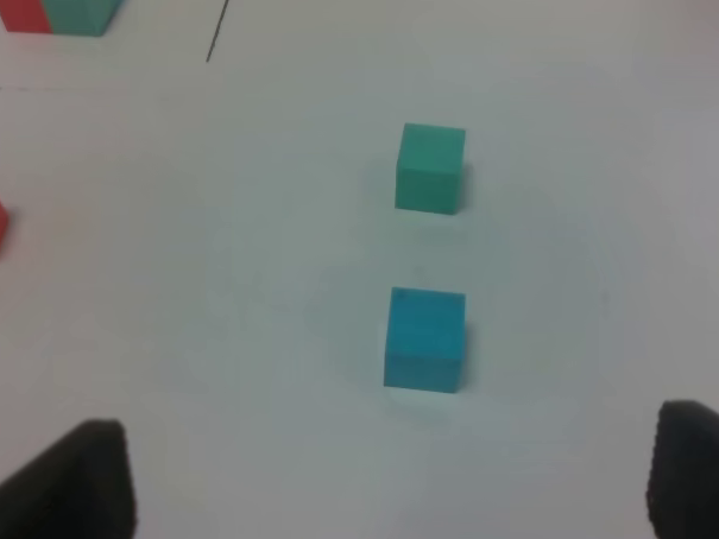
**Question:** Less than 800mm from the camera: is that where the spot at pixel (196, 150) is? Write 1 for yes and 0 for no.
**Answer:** 1

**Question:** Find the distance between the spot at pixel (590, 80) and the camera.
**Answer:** 582mm or so.

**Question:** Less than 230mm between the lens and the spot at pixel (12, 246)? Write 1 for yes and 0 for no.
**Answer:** 0

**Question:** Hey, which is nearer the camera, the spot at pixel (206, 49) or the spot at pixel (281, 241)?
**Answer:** The nearer one is the spot at pixel (281, 241).

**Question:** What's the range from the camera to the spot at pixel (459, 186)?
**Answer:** Its depth is about 471mm.

